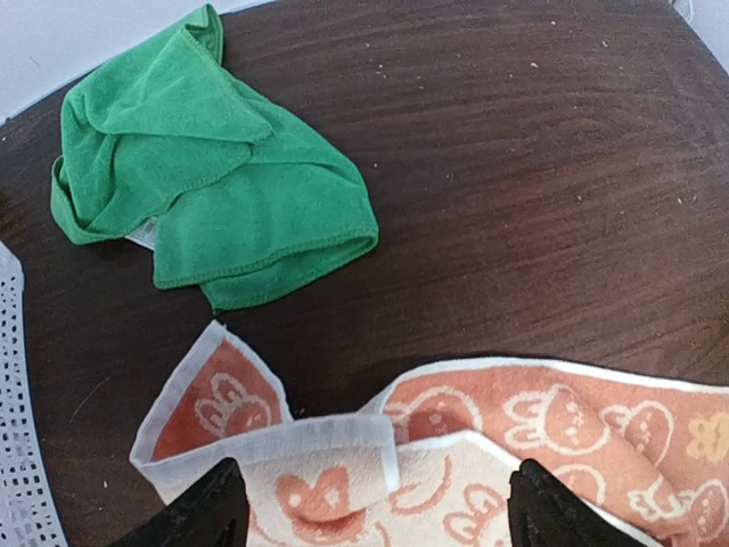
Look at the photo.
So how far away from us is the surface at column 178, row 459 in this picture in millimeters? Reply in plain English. The camera sees the surface at column 178, row 459 at a depth of 156 millimeters.
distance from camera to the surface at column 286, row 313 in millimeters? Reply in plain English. The surface at column 286, row 313 lies at roughly 228 millimeters from the camera.
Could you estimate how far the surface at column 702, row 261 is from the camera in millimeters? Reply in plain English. The camera's distance to the surface at column 702, row 261 comes out to 232 millimeters.
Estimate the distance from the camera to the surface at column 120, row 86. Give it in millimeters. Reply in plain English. The estimated depth of the surface at column 120, row 86 from the camera is 238 millimeters.
